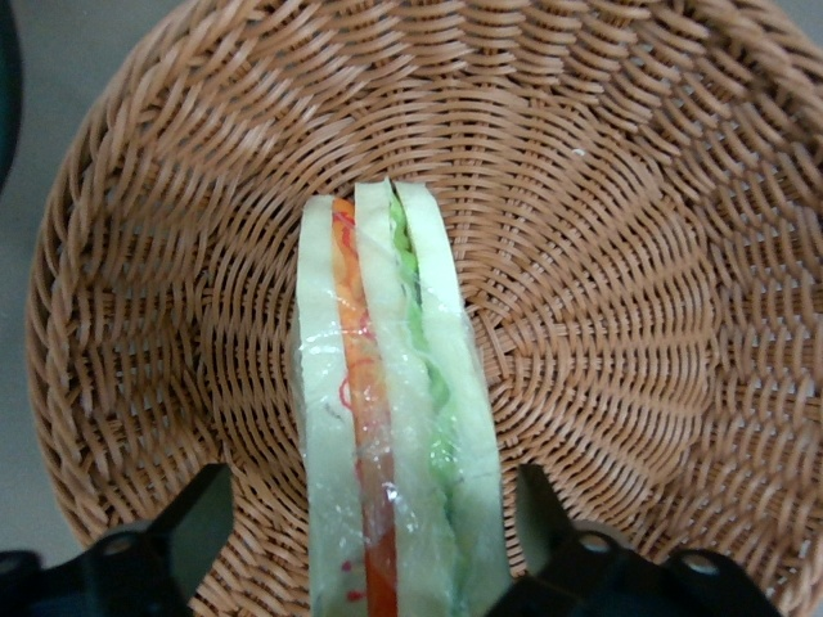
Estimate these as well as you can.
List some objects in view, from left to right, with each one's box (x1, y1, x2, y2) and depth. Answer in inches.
brown wicker basket: [28, 0, 823, 616], 7.6 in
wrapped sandwich: [292, 180, 509, 617], 4.9 in

